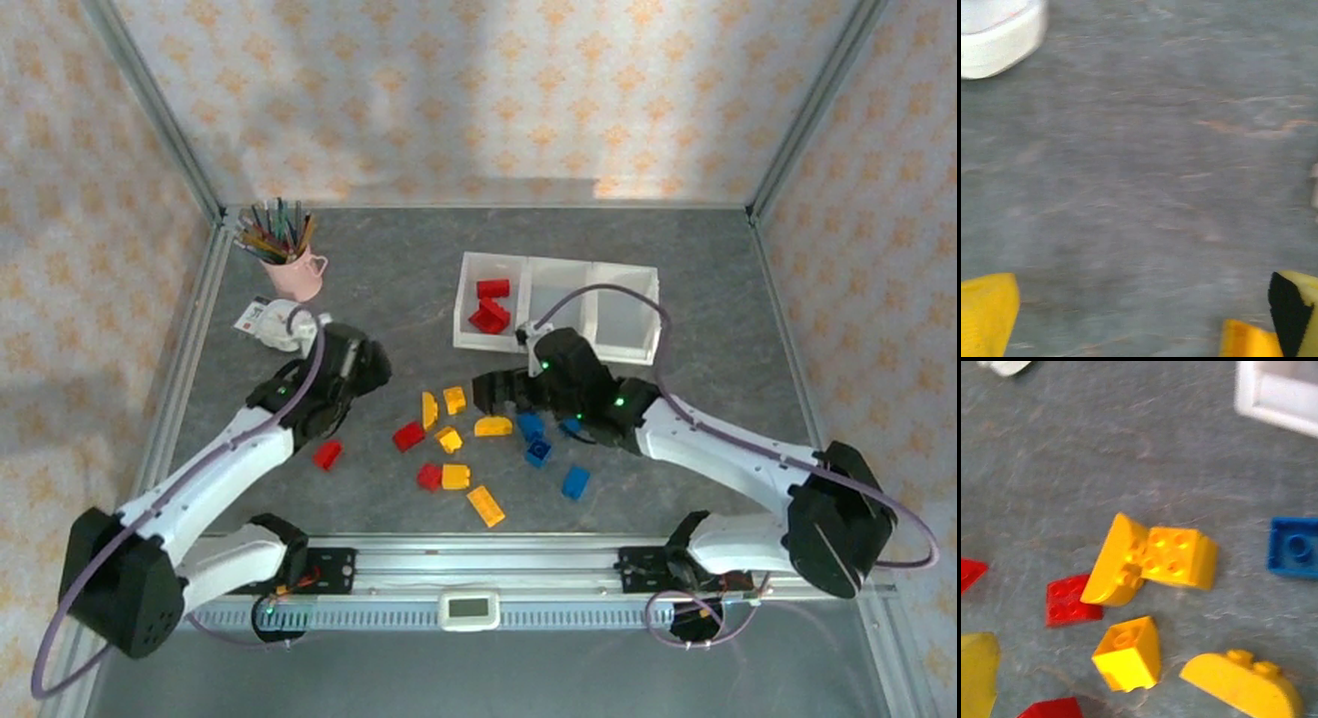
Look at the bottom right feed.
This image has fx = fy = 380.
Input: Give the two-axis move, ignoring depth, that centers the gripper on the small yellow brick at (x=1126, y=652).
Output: 1.5 inches to the left, 4.1 inches down.
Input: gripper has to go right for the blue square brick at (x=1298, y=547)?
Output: Yes.
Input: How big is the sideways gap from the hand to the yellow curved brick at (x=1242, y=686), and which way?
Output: 1.1 inches to the right.
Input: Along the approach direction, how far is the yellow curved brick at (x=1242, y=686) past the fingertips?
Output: Approx. 2.5 inches.
